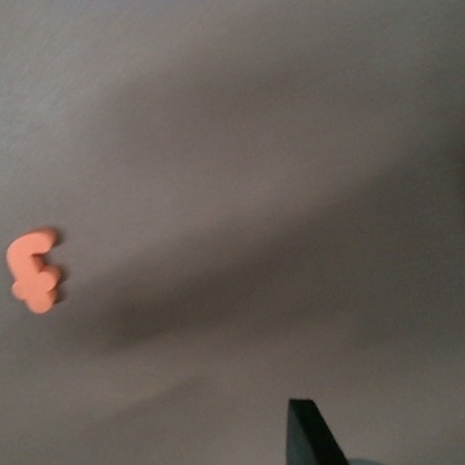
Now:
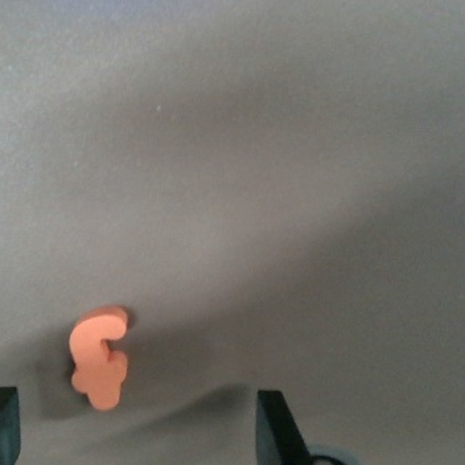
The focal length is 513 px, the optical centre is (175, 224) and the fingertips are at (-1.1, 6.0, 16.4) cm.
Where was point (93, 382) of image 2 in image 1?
[29, 290]
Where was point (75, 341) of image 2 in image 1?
[12, 256]
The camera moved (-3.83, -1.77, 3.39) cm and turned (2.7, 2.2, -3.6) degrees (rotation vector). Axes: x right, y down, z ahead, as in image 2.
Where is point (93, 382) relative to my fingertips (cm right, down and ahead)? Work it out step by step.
Same point in image 1: (29, 290)
Lens distortion: small
Without the rotation = (29, 290) rotated by (-2.7, -2.2, 3.6) degrees = (2, 306)
Disparity in x = 2 − 93 = -91 px
Pixels from centre = 2 − 175 = -173 px
Depth = (focal length × move right − pixels from centre × move ahead) / disparity = (513 × (-3.83) − (-173) × 3.39) / (-91) = (-1964.79 − (-586.47)) / (-91) = -1378.32 / (-91) = 15.1 cm
Right of the camera = (x − centre x) × depth / focal length = (93 − 175) × 15.1 / 513 = -2.4 cm
Down from the camera = (y − centre y) × depth / focal length = (382 − 224) × 15.1 / 513 = 4.7 cm
Offset = (right, down, depth) − fingertips = (-2.4, 4.7, 15.1) − (-1.1, 6.0, 16.4) = (-1.3, -1.3, -1.3) cm
Between the fingers? maybe
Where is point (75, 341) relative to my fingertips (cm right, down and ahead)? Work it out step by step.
Same point in image 1: (12, 256)
Lens distortion: small
Without the rotation = (12, 256) rotated by (-2.7, -2.2, 3.6) degrees = (-13, 270)
Disparity in x = -13 − 75 = -88 px
Pixels from centre = -13 − 175 = -188 px
Depth = (focal length × move right − pixels from centre × move ahead) / disparity = (513 × (-3.83) − (-188) × 3.39) / (-88) = (-1964.79 − (-637.32)) / (-88) = -1327.47 / (-88) = 15.1 cm
Right of the camera = (x − centre x) × depth / focal length = (75 − 175) × 15.1 / 513 = -2.9 cm
Down from the camera = (y − centre y) × depth / focal length = (341 − 224) × 15.1 / 513 = 3.4 cm
Offset = (right, down, depth) − fingertips = (-2.9, 3.4, 15.1) − (-1.1, 6.0, 16.4) = (-1.8, -2.6, -1.3) cm
Between the fingers? no
